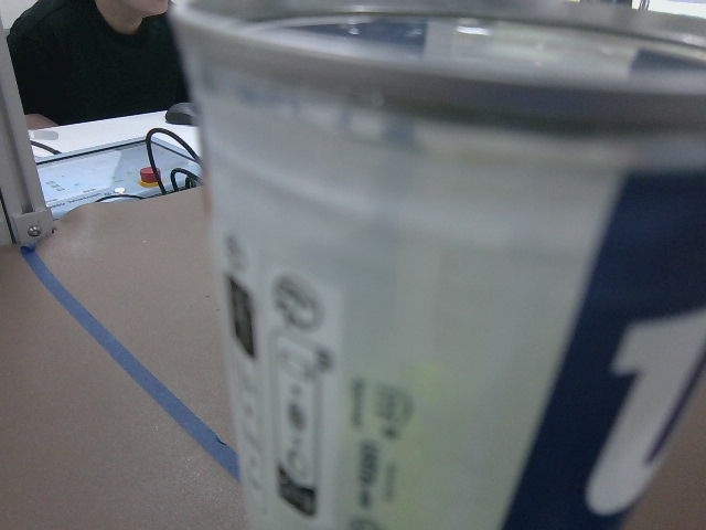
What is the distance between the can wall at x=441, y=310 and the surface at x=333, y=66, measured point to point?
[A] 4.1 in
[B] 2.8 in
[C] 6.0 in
[B]
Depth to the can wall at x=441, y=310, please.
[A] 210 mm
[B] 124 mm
[B]
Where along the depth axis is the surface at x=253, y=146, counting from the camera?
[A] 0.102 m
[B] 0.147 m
[B]
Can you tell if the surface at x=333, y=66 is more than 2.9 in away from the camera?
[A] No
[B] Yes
[B]
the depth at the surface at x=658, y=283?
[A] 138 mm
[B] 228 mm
[A]
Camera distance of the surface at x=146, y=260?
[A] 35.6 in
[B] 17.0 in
[B]
